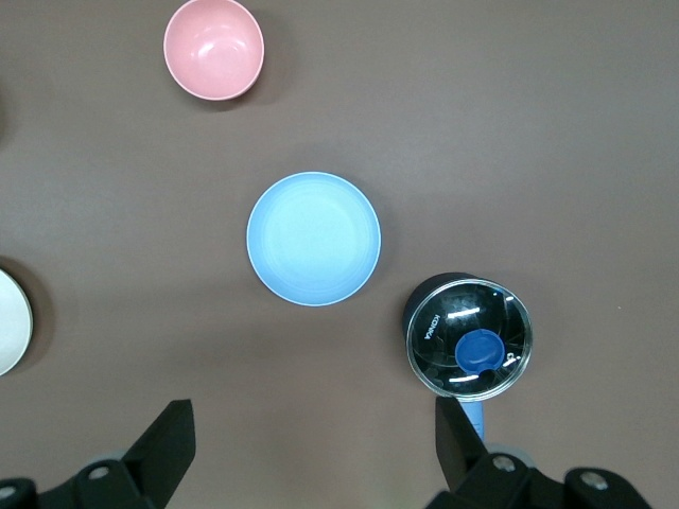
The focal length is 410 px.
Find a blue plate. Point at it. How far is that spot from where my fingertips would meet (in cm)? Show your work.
Where the fingertips would meet: pixel (315, 405), depth ≈ 16.4 cm
Blue plate: pixel (313, 239), depth ≈ 62.8 cm
Forward = object depth − fingertip depth = 62.8 − 16.4 = 46.4 cm
Right of the fingertips ≈ -3.3 cm
Down from the fingertips ≈ -8.6 cm
Total distance = √(forward² + right² + down²) = √(46.4² + (-3.3)² + (-8.6)²) = 47.3 cm
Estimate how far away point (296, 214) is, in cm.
62.3
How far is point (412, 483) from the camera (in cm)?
67.1
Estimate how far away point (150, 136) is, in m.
0.616
